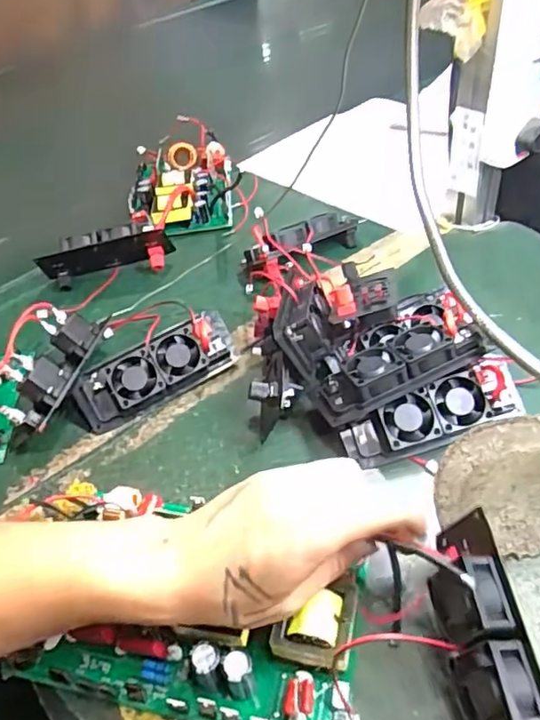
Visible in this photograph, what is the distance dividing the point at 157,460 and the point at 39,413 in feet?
0.34

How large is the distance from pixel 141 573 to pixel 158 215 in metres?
0.47

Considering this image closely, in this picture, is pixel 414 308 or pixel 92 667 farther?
pixel 414 308

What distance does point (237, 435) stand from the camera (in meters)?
0.49

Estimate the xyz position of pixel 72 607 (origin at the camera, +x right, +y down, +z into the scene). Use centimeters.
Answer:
(-10.4, 12.9, 32.4)

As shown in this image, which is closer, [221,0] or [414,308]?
[414,308]

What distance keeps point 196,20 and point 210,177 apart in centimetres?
112.0

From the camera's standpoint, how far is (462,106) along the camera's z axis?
579 mm

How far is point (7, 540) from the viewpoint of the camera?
33.5 centimetres

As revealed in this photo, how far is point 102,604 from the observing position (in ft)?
1.06

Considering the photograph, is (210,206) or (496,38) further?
(210,206)

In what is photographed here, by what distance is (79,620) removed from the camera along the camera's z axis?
0.33 metres

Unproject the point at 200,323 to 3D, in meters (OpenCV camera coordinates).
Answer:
(-0.062, -0.033, 0.535)

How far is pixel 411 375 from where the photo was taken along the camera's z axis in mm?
448

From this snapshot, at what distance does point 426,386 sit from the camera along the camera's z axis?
0.45 meters

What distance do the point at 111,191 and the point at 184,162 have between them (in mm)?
564

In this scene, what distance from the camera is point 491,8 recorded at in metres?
0.50

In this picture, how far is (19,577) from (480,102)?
552 millimetres

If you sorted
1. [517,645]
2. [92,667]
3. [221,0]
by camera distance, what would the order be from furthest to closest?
[221,0]
[92,667]
[517,645]

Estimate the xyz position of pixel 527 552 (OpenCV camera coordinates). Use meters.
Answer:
(0.168, 0.126, 0.401)

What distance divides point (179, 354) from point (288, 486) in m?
0.21

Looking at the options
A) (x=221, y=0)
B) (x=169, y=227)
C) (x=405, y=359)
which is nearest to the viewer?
(x=405, y=359)

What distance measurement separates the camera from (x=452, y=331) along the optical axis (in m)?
0.46
